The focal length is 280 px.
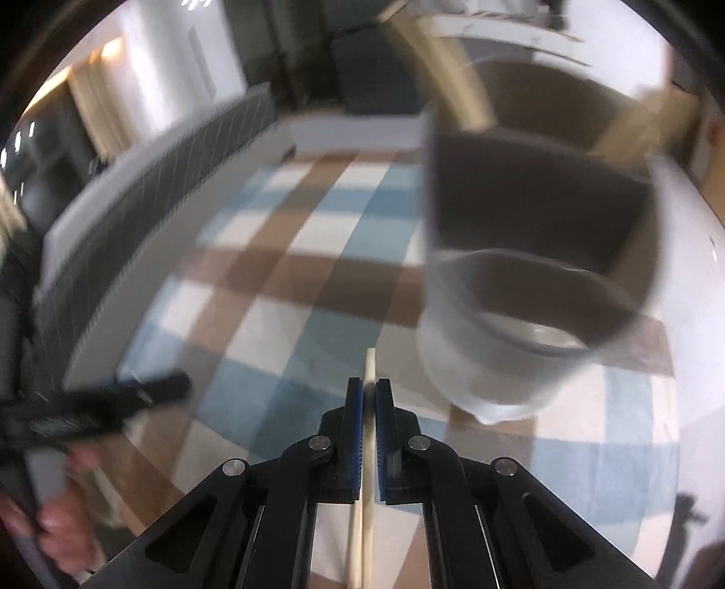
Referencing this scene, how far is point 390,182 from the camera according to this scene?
0.318 m

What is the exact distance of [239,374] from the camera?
200 mm

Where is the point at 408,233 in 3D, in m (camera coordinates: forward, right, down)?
(0.260, 0.037, -0.078)

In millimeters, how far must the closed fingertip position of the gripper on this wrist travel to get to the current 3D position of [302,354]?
89

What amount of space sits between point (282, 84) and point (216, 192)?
1.432 m

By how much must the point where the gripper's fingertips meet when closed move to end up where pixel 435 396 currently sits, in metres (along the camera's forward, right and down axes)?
(0.043, 0.041, 0.016)

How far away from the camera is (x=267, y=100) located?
2.601 ft

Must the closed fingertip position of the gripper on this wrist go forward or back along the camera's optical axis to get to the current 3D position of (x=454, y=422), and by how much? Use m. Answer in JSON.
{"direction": "forward", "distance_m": 0.031}

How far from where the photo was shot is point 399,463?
7.3 centimetres

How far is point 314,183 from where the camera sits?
0.345 m

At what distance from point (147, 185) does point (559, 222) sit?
32.93 inches

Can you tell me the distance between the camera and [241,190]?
1.232 ft

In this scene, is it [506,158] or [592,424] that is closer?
[506,158]

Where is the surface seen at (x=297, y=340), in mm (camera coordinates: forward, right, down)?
(211, -56, 19)

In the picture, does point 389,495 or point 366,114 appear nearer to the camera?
point 389,495

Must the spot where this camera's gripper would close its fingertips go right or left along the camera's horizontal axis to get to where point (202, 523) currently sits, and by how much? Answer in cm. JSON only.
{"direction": "left", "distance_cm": 4.4}

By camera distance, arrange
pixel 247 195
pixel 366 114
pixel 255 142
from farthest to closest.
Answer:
1. pixel 366 114
2. pixel 255 142
3. pixel 247 195

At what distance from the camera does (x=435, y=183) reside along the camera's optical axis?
86 millimetres

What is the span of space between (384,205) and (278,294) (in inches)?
5.93

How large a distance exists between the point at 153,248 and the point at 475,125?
0.806m

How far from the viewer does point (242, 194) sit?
0.368 m

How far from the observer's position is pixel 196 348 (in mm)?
220

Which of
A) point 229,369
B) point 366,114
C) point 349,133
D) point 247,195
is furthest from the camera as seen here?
point 366,114

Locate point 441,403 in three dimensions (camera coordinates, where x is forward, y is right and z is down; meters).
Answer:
(0.169, 0.046, 0.056)

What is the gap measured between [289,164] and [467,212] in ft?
1.334

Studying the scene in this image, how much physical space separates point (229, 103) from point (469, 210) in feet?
3.484
